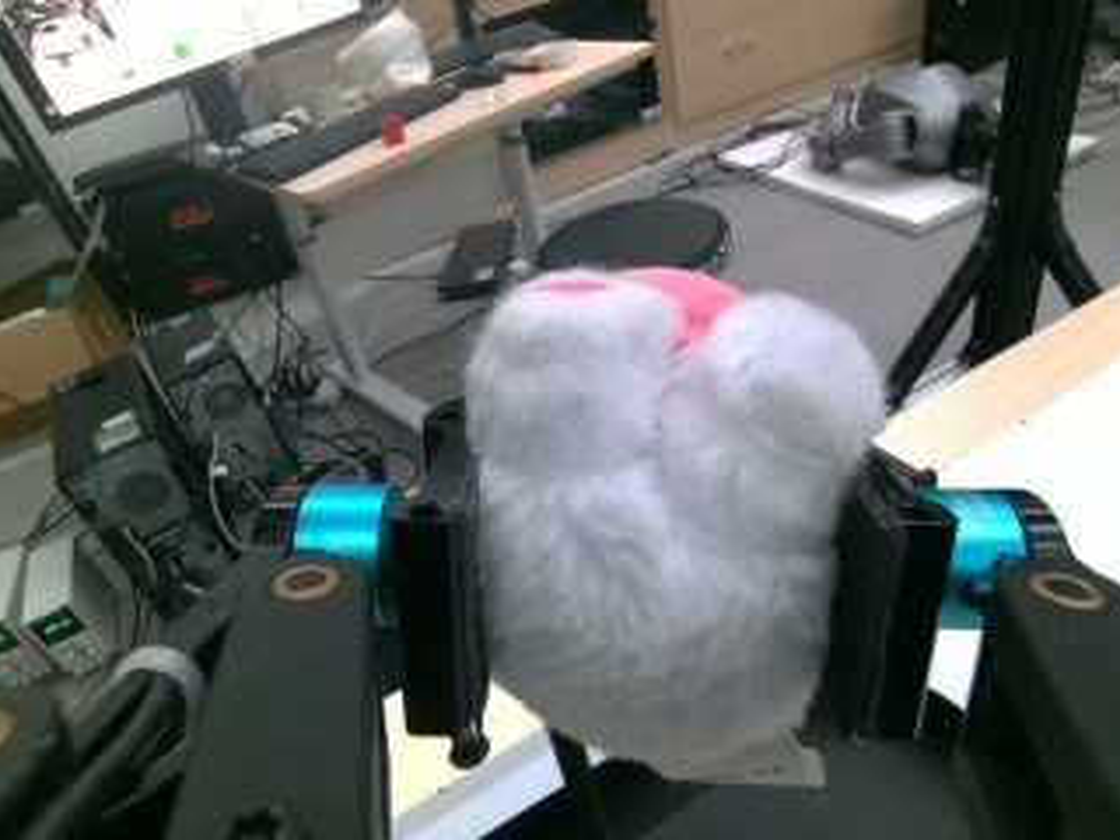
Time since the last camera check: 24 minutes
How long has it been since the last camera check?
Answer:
It has been 24 minutes since the last camera check.
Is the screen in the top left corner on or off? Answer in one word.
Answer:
On
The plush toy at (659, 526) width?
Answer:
Something like 3.9 centimetres.
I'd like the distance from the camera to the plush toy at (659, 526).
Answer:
I'd say 7.9 centimetres.
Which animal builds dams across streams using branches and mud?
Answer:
The beaver
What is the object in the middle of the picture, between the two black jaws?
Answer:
A white and pink plush toy
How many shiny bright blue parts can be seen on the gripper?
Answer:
There are two shiny bright blue parts on the gripper.
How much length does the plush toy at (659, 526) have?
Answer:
5.8 centimetres, roughly.
